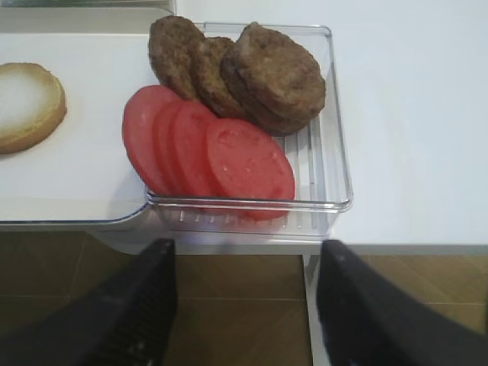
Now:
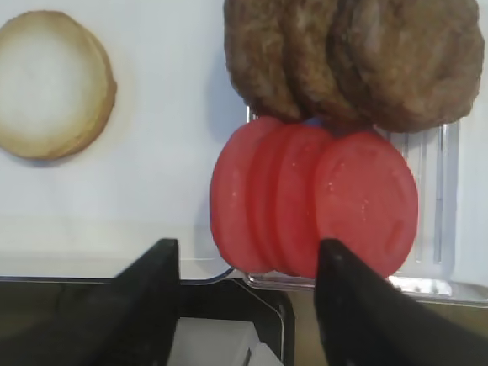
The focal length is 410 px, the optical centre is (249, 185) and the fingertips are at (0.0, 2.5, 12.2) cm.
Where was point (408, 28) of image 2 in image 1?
[270, 57]
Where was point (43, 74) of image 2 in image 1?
[10, 94]
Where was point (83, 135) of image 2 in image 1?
[31, 130]
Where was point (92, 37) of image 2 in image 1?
[56, 78]
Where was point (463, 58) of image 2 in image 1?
[310, 83]
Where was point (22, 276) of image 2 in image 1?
out of view
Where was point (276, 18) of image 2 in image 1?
[186, 47]
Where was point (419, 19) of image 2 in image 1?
[278, 57]
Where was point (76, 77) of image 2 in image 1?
[36, 97]
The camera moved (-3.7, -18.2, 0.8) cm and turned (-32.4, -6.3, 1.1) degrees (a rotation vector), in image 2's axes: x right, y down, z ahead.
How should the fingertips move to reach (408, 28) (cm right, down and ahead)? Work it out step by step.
In image 1: (270, 57)
Lens distortion: small
Without the rotation = (270, 57) rotated by (32.4, 6.3, -1.1) degrees = (332, -306)
Parallax in y = -306 - 28 = -334 px
Pixels from centre = -306 - 185 = -491 px
Depth = (focal length * move down - pixels from centre * move ahead) / parallax = (410 * (-18.2) - (-491) * 0.8) / (-334) = (-7462 - (-392.8)) / (-334) = -7069.2 / (-334) = 21.2 cm
Right of the camera ~ 8.1 cm
Down from the camera ~ -8.0 cm
From the fingertips = (right, down, depth) - fingertips = (8.1, -8.0, 21.2) - (0.0, 2.5, 12.2) = (8.1, -10.5, 9.0) cm
Would the fingertips close on that exact spot? no
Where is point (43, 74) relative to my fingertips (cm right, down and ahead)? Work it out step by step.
In image 1: (10, 94)
Lens distortion: small
Without the rotation = (10, 94) rotated by (32.4, 6.3, -1.1) degrees = (-8, -197)
Parallax in y = -197 - 74 = -271 px
Pixels from centre = -197 - 185 = -382 px
Depth = (focal length * move down - pixels from centre * move ahead) / parallax = (410 * (-18.2) - (-382) * 0.8) / (-271) = (-7462 - (-305.6)) / (-271) = -7156.4 / (-271) = 26.4 cm
Right of the camera ~ -13.1 cm
Down from the camera ~ -7.0 cm
From the fingertips = (right, down, depth) - fingertips = (-13.1, -7.0, 26.4) - (0.0, 2.5, 12.2) = (-13.1, -9.5, 14.2) cm
Would the fingertips close on that exact spot? no
